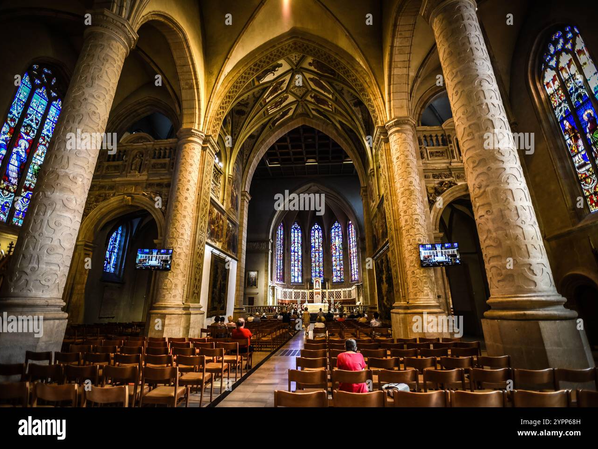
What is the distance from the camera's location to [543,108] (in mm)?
9105

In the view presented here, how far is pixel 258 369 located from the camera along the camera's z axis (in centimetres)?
576

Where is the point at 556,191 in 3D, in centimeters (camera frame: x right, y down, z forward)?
(818, -104, 861)

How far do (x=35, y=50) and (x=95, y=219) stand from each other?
625 centimetres

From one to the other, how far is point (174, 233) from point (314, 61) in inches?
420

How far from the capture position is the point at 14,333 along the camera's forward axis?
155 inches

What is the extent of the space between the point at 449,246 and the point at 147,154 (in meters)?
12.2

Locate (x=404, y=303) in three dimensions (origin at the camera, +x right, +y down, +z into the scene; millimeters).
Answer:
(3236, 2413, 8307)

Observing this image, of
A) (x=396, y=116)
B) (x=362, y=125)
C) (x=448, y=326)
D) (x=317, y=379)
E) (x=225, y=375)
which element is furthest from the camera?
(x=362, y=125)

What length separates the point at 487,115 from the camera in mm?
4546

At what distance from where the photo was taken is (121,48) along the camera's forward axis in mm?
6058

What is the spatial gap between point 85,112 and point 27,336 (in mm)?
3963

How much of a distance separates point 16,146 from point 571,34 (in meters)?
18.1

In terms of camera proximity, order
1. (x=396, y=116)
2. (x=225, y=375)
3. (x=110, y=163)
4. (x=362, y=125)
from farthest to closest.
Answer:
(x=362, y=125) → (x=110, y=163) → (x=396, y=116) → (x=225, y=375)

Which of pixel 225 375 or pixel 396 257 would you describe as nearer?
pixel 225 375

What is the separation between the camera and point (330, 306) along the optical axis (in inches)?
1046

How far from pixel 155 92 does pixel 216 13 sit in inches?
180

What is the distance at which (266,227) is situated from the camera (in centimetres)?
2633

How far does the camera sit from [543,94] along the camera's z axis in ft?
30.2

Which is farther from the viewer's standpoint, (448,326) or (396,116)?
(396,116)

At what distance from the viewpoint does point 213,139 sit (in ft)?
37.3

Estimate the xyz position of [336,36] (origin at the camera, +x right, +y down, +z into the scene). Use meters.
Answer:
(1.57, -7.88, 11.41)

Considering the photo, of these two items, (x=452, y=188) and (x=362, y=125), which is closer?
(x=452, y=188)
